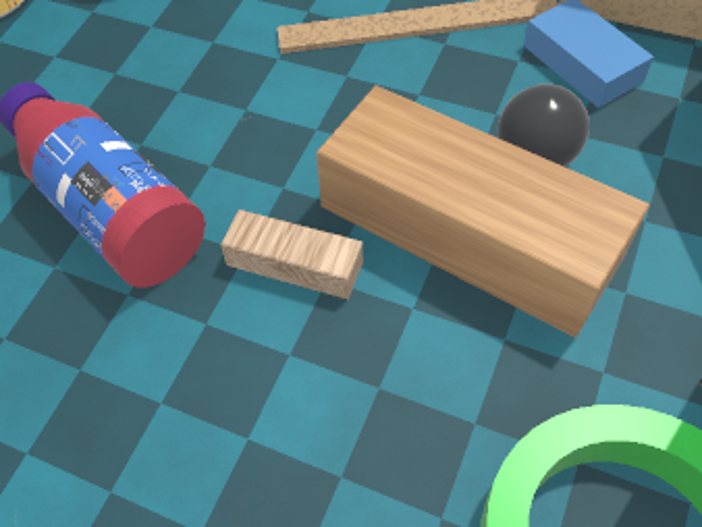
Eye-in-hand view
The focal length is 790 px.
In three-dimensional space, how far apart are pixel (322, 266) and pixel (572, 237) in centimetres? 10.9
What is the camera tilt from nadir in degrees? 33
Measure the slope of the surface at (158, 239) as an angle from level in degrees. 90
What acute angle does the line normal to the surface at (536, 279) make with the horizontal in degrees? 0
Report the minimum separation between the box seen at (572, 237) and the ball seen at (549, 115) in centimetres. 1.3
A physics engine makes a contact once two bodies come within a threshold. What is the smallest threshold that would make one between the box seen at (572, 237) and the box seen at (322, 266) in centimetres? 1.7
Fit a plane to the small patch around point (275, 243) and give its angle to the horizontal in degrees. 0
